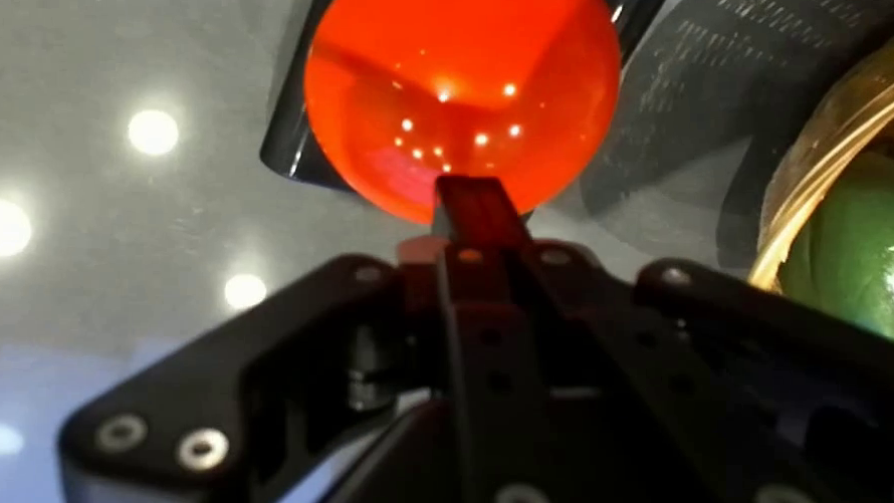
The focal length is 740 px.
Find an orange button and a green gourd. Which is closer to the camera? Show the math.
Orange button: at (463, 67), depth ≈ 18.4 cm
Green gourd: at (883, 265), depth ≈ 25.3 cm
Depths: 18.4 < 25.3
Closer to the camera: orange button
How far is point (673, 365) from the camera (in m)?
0.09
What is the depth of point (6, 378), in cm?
40.4
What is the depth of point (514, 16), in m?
0.18
